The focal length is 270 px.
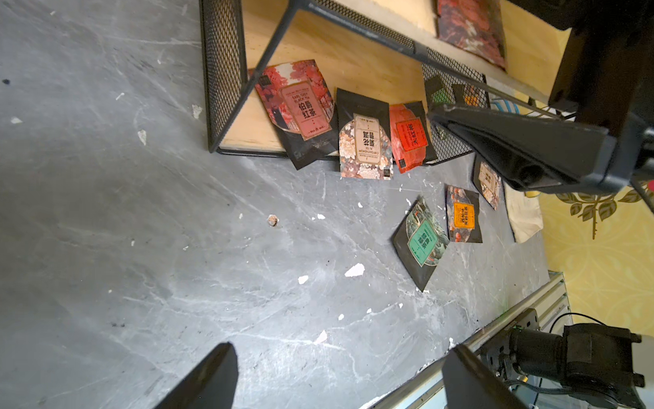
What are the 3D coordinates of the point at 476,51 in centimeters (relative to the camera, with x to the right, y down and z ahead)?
(7.4, -7.1, 13.0)

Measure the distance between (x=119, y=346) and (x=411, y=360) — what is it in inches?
11.08

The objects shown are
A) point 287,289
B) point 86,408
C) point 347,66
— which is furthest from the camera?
point 347,66

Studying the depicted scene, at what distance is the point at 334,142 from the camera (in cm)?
27.1

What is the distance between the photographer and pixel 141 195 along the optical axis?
0.630ft

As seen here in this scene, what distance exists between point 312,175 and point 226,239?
0.334 ft

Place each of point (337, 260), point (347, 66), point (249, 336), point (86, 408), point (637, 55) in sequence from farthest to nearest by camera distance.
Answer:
1. point (347, 66)
2. point (337, 260)
3. point (249, 336)
4. point (86, 408)
5. point (637, 55)

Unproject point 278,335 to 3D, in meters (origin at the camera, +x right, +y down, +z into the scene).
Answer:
(-0.041, 0.104, 0.229)

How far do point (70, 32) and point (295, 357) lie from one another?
27.7 centimetres

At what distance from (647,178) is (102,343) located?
0.303 m

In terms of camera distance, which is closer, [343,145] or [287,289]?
[287,289]

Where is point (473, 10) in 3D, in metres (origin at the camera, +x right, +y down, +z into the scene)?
(0.074, -0.092, 0.133)

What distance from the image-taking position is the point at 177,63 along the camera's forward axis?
0.719ft

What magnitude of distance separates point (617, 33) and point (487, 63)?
57 millimetres

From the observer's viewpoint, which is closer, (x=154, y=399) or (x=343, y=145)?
(x=154, y=399)

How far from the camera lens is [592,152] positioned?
4.30 inches

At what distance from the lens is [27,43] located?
0.566 ft

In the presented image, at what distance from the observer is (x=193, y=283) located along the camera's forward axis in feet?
0.659

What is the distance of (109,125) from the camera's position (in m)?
0.188

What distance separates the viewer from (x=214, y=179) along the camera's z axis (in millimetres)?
220

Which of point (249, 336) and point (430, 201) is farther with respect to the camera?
point (430, 201)

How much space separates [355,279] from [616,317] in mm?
671

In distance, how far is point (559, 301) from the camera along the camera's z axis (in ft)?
1.909
